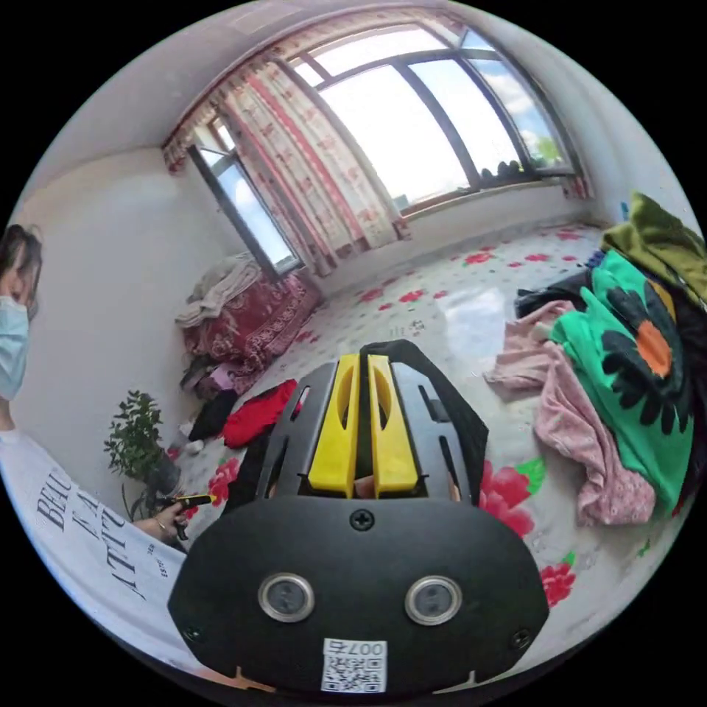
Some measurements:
Comparing how far the surface at (219, 449) and the surface at (242, 233) are from the camera, the farther is the surface at (242, 233).
The depth gap between the surface at (300, 343) and the farther surface at (313, 244) is 0.7 feet.
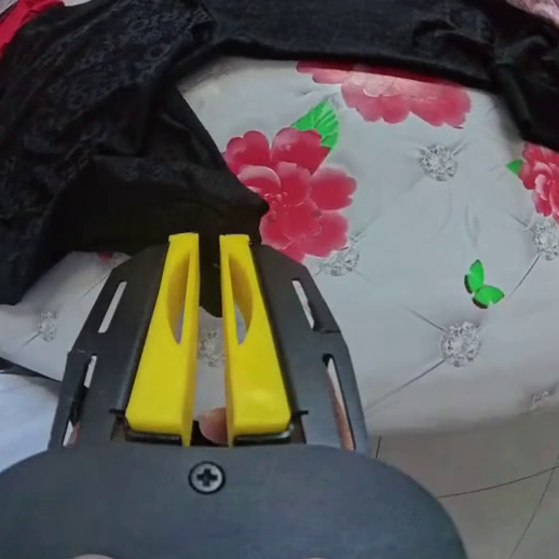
Comparing how far the surface at (38, 111) and the surface at (297, 201) are from the camera, the farther is the surface at (38, 111).
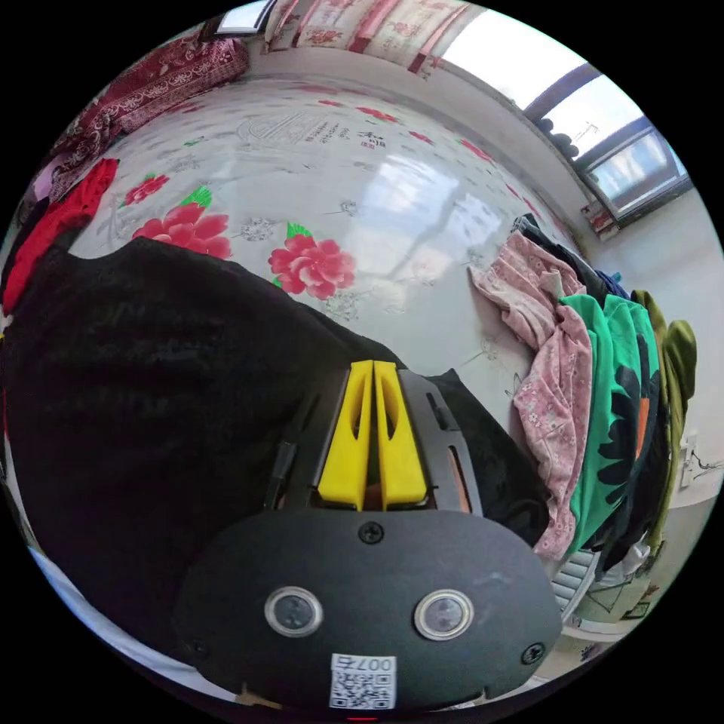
Comparing how far the surface at (309, 238) and the surface at (421, 249) are from the camera, the farther is the surface at (421, 249).
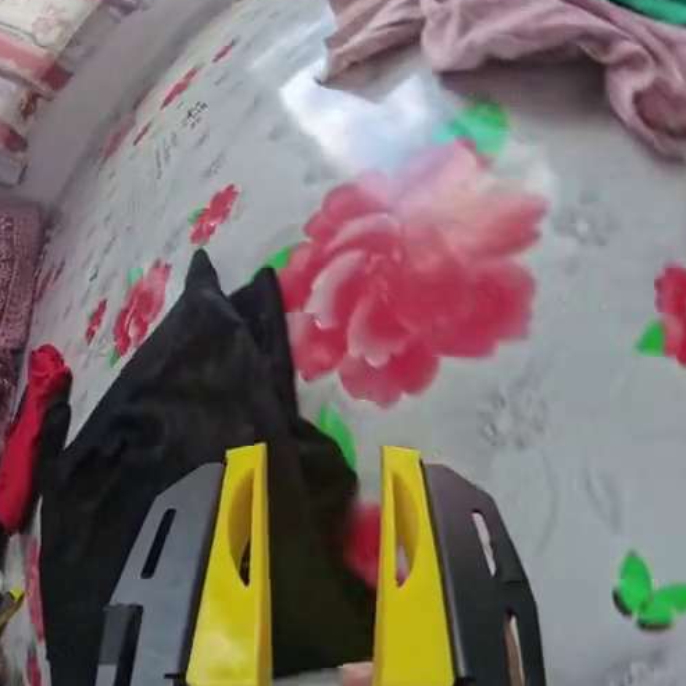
Comparing how far the surface at (625, 356) and the surface at (84, 513) are from the camera, the farther is the surface at (84, 513).
